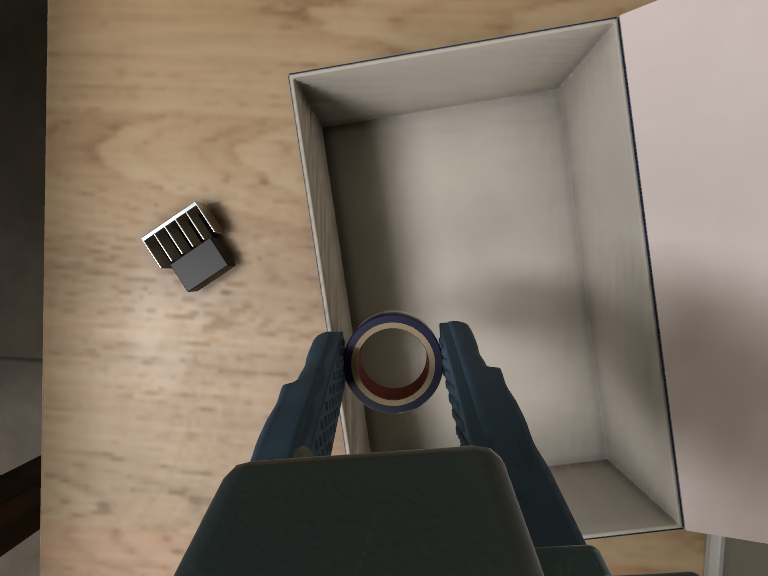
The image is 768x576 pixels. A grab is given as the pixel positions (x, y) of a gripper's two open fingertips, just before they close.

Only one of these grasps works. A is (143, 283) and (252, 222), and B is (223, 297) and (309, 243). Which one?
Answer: A

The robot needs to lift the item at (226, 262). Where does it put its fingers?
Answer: [[155, 278], [238, 221]]

